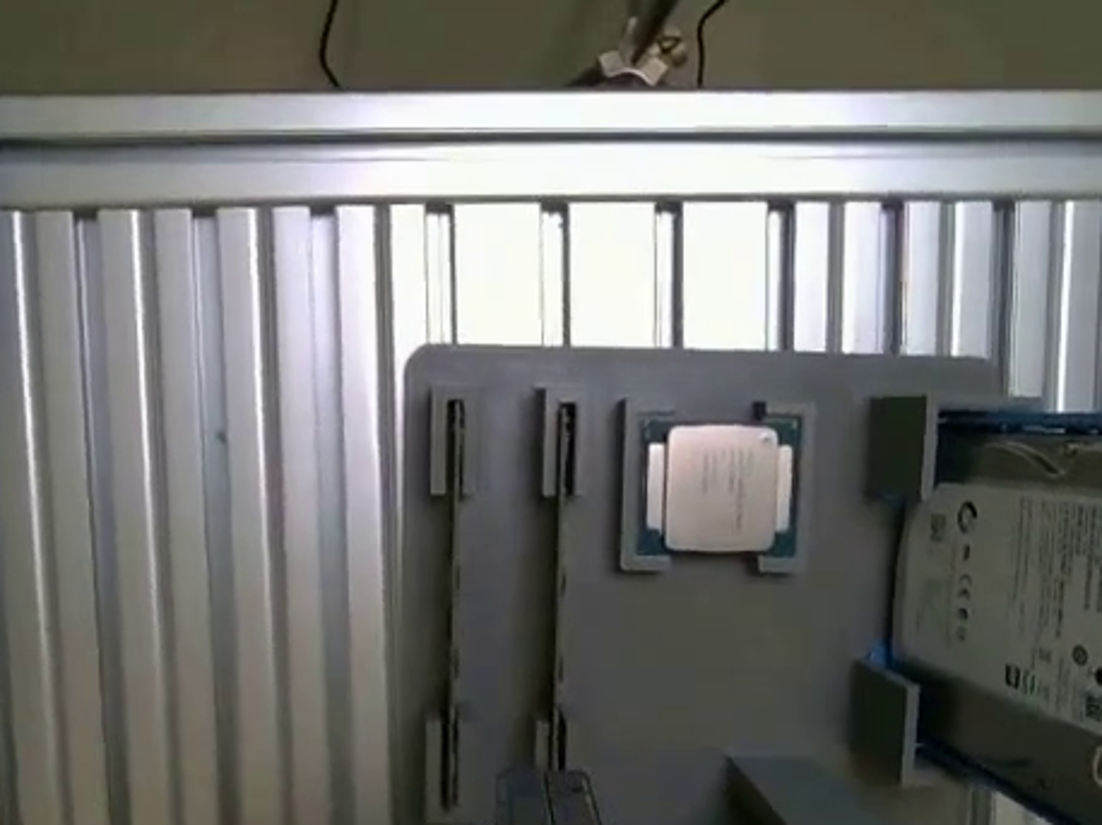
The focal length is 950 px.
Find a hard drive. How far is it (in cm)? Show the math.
Pixel: (1067, 561)
Opposite edges: (1063, 424), (1063, 821)
Size in pixels = 821 − 424 = 397 px
Actual size ≈ 10.4 cm
Depth = focal length × actual size ÷ size in pixels = 950 × 10.4 ÷ 397 = 24.9 cm
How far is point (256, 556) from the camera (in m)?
0.334
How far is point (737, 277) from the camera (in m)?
0.330
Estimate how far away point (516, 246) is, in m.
0.327
